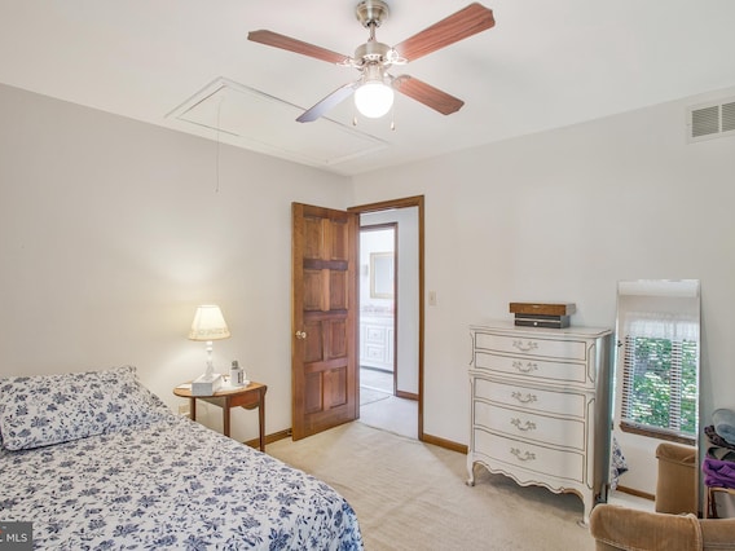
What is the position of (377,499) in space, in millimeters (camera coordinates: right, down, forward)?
(61, 1467, 2662)

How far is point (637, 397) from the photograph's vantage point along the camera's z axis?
8.25 ft

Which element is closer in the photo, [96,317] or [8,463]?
[8,463]

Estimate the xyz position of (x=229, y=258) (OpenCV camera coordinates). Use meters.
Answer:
(-1.15, -0.14, 3.36)

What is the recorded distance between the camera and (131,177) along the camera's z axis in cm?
279

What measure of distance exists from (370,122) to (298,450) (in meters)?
2.69

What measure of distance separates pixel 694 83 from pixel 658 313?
4.36 feet

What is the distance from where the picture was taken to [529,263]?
10.2 ft

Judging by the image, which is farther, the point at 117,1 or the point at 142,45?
the point at 142,45

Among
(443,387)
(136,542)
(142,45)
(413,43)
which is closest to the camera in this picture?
(136,542)

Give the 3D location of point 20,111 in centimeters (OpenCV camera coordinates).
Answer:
(-205, -96, 235)

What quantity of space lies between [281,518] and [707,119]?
3062 mm

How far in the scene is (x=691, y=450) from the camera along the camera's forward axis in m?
2.34

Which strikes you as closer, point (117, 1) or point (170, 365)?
point (117, 1)

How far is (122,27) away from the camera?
1790mm

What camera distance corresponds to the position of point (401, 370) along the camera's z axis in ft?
17.3

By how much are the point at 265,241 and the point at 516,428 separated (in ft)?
8.13

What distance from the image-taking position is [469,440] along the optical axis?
3.09 meters

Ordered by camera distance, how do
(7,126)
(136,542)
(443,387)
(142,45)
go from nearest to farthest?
(136,542)
(142,45)
(7,126)
(443,387)

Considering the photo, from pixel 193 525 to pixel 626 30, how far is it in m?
2.61

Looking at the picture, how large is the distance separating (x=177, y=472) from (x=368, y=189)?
3.16 metres

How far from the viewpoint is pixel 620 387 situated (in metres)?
2.57

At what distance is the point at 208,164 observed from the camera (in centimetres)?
322
